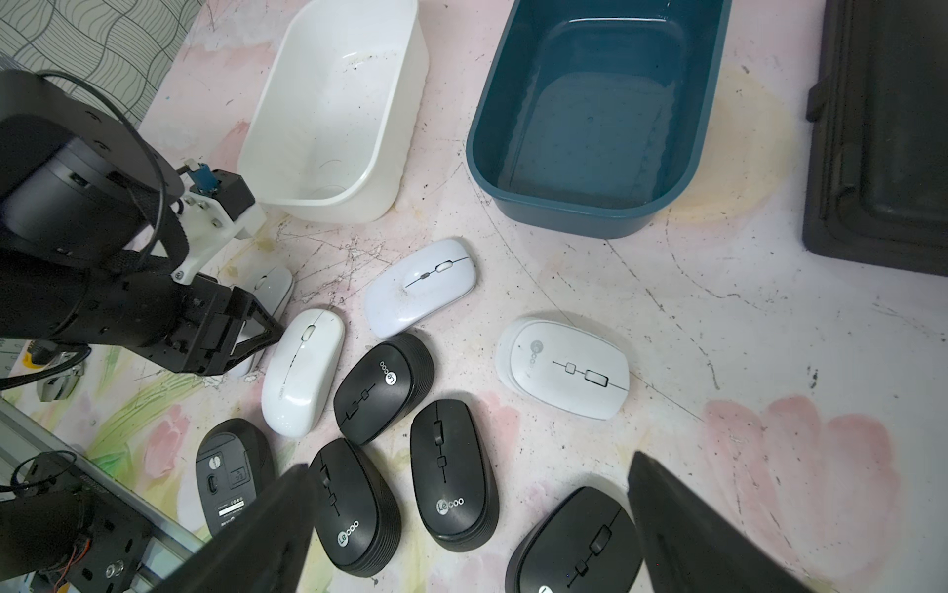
Question: Suppose the image is mirrored top-to-bottom; is the slim white mouse at column 301, row 371 then positioned higher in it than the logo at column 343, row 534?
Answer: no

Question: Suppose the gripper picks items starting from the bottom of the frame and working up. Which of the logo at column 343, row 534 or the slim white mouse at column 301, row 371 does it pick second?
Answer: the slim white mouse

